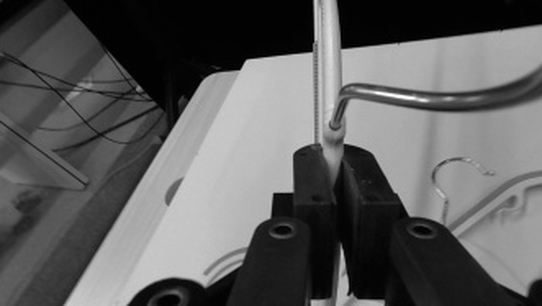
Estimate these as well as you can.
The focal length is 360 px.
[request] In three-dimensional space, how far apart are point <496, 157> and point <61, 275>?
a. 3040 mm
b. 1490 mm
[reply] b
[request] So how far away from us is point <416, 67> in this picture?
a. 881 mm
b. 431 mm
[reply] b
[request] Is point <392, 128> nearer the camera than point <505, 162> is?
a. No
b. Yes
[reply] a
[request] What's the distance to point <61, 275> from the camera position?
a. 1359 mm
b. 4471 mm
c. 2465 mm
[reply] a
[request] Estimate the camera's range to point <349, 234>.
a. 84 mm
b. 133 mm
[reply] a
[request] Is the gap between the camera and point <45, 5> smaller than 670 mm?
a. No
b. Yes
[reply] a
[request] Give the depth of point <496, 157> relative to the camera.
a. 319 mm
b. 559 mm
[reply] a
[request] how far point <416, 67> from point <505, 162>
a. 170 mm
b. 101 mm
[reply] a
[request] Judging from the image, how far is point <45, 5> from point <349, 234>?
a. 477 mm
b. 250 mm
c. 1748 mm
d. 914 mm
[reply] c
